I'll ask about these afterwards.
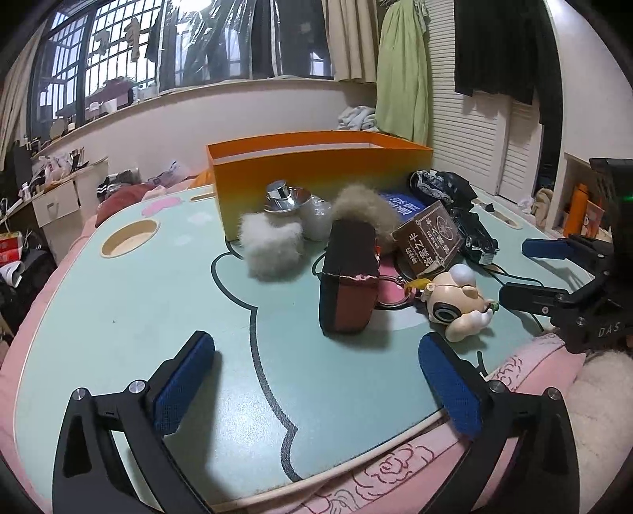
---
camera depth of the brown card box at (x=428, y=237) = 0.152 m
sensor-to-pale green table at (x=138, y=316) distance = 0.129 m
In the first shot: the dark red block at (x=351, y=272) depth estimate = 0.105 m
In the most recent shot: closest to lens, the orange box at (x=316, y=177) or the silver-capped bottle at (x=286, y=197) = the silver-capped bottle
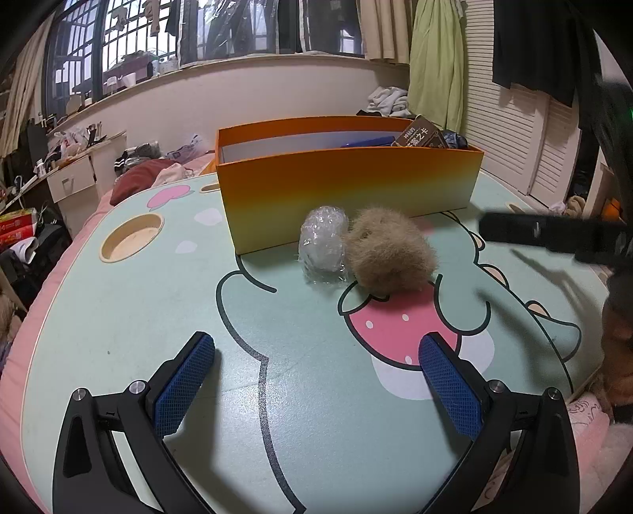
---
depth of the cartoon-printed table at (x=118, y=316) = 0.140 m
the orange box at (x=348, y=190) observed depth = 0.180 m
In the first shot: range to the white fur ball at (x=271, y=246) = 0.155 m
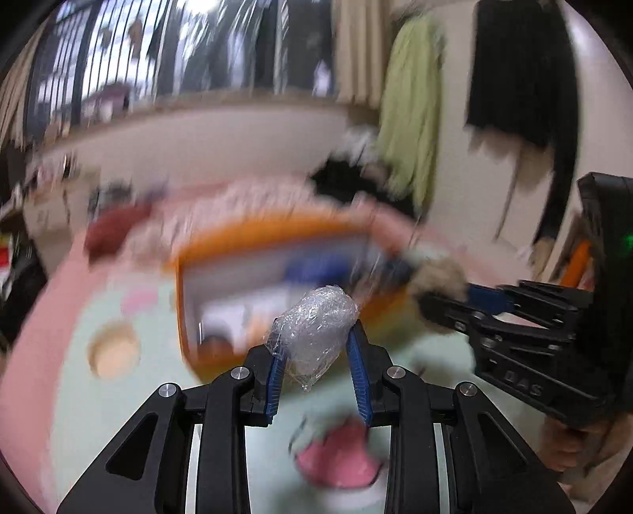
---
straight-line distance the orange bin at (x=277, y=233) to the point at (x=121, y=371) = 0.235 m
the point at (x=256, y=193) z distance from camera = 0.954 m
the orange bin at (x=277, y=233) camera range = 0.268 m
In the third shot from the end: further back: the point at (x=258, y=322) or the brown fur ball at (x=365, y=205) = the brown fur ball at (x=365, y=205)
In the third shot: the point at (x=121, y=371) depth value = 0.174 m
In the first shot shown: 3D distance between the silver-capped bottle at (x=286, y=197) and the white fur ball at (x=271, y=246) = 0.044 m
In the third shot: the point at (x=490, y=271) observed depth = 0.860 m
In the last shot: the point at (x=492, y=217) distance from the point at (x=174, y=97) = 1.756 m
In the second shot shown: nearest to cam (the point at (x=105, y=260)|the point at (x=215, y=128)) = the point at (x=105, y=260)
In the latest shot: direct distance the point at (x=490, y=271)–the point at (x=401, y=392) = 1.077 m
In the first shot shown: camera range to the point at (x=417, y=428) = 0.080 m
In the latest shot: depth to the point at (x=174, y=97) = 0.973 m
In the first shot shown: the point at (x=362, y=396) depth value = 0.096 m
